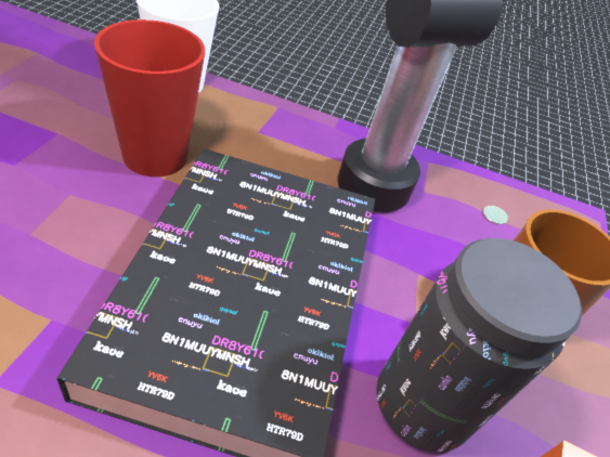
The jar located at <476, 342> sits 9 inches from the camera.
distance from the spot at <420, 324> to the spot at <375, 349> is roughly 4 inches
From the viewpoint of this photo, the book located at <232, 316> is 12 inches away.
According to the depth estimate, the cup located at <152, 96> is 14 inches from the camera.
